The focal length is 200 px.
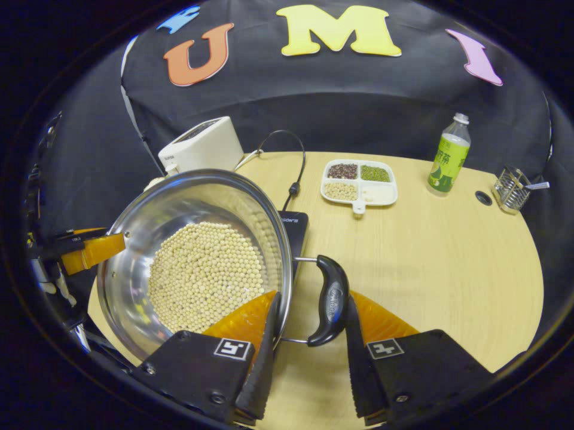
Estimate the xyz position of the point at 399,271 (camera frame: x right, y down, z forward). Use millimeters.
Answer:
(169, 98, 242)

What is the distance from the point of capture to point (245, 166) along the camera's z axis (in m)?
0.526

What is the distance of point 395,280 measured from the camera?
0.233 meters

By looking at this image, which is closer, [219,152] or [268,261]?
[268,261]

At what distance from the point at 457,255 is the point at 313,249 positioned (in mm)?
263

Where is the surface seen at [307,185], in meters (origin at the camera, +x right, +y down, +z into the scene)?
(0.045, -0.075, 0.419)

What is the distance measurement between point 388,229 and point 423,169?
0.871 feet

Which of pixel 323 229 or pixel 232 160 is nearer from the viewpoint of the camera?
pixel 323 229

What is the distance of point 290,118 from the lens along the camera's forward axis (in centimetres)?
54.9

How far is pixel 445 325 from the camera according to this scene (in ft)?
0.499

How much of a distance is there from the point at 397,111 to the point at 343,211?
42.6 centimetres

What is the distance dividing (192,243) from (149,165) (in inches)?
31.12

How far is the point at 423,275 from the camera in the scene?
0.225m

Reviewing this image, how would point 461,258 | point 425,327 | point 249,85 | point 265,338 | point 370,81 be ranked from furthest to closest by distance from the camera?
point 249,85 → point 370,81 → point 461,258 → point 425,327 → point 265,338

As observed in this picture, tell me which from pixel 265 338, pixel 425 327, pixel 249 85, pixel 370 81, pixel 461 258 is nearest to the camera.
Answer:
pixel 265 338

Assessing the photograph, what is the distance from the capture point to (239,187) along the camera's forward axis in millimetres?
201

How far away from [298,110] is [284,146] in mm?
156

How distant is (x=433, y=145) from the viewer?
1.505 ft

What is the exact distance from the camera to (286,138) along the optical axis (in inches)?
23.75

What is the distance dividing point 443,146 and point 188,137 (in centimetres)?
56.9

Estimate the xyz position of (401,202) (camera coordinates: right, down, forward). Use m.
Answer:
(0.232, -0.032, 0.338)

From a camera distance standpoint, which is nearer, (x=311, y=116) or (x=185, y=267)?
(x=185, y=267)

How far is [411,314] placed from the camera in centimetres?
18.8
